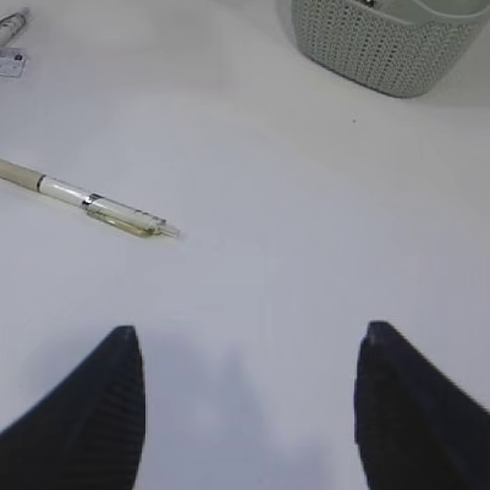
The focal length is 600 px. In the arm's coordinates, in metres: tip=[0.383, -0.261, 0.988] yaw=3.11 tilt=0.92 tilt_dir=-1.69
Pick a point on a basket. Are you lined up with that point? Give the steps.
Basket: pixel (389, 15)
Where the gripper would land if lowered vertically: (193, 461)
Offset right in the picture ≈ 0.125 m
Offset up in the picture ≈ 0.283 m
Picture right, in the arm's axes = (cos(yaw), sin(yaw)) = (cos(3.11), sin(3.11)) = (-1.000, 0.032)
Picture up, in the arm's axes = (-sin(yaw), cos(yaw)) = (-0.032, -1.000)
Move = offset right × picture right + offset up × picture up = 0.125 × (-1.000, 0.032) + 0.283 × (-0.032, -1.000) = (-0.134, -0.279) m
Target = tip + move = (0.383, -0.261) + (-0.134, -0.279) = (0.249, -0.540) m
Distance to move = √((-0.134)² + (-0.279)²) = 0.310 m
Lined up (within 0.02 m)? 0.310 ≥ 0.02, so no
